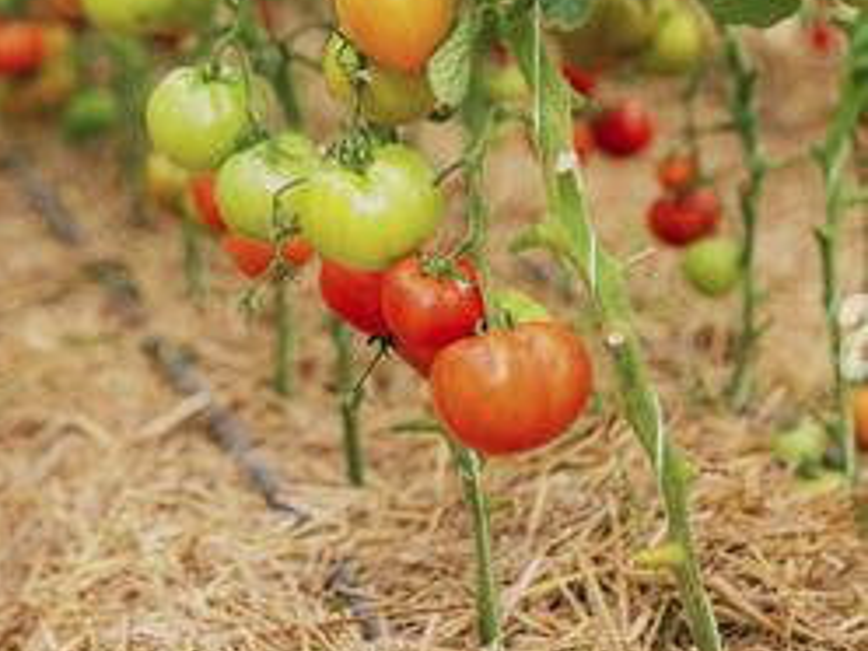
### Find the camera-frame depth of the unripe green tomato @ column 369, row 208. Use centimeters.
Approximately 141.1 cm

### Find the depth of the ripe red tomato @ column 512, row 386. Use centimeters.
Approximately 140.4 cm

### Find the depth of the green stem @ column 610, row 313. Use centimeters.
Approximately 146.2 cm

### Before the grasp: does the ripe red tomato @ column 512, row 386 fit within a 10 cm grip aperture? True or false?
True

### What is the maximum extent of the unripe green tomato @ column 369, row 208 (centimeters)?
Approximately 6.9 cm

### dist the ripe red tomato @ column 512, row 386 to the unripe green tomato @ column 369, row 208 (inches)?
Approximately 4.3 in

